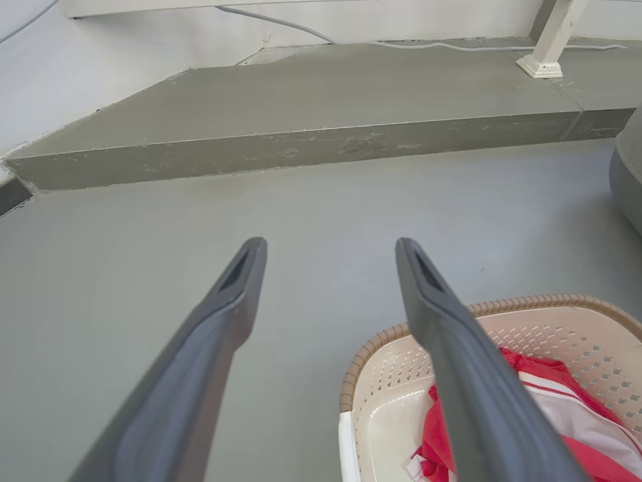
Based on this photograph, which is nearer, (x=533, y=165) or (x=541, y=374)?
(x=541, y=374)

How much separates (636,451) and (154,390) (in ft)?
1.344

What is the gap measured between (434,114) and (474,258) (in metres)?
0.267

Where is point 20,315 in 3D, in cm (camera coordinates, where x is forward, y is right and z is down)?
(42.5, -40.8, 10.2)

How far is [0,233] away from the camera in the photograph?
49.9cm

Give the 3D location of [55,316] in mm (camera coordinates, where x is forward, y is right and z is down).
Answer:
(427, -357, 101)

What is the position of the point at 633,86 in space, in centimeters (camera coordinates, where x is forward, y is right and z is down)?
(65.6, 67.0, -33.1)

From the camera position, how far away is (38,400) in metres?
0.368

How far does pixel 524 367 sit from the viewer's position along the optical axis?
33.0 cm

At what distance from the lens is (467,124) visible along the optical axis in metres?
0.578

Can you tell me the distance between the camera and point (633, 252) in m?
0.498

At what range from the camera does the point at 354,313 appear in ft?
1.447

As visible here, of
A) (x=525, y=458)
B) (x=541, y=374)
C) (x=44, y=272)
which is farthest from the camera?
(x=44, y=272)

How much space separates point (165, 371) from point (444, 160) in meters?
0.632

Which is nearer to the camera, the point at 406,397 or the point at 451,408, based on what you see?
the point at 451,408

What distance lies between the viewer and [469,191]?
568mm

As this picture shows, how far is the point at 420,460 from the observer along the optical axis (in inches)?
13.56

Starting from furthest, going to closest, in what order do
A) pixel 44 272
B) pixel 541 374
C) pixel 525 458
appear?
1. pixel 44 272
2. pixel 541 374
3. pixel 525 458

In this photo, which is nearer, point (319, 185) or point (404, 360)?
point (404, 360)

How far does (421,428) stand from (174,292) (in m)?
0.354

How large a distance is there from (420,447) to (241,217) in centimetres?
39.2

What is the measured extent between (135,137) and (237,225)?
0.737 feet

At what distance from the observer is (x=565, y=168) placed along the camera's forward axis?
0.605 meters
